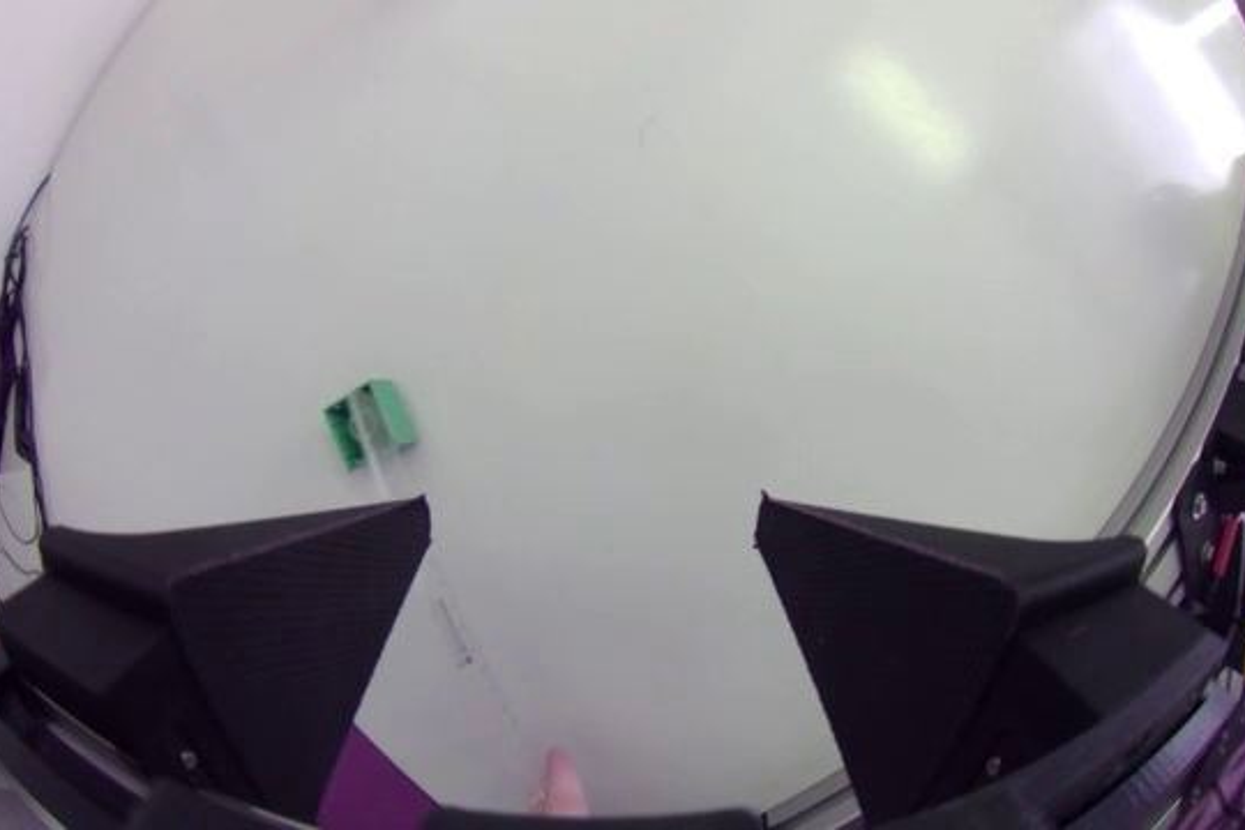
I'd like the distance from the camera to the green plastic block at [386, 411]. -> 224 mm
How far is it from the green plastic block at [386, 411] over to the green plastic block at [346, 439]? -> 31 mm
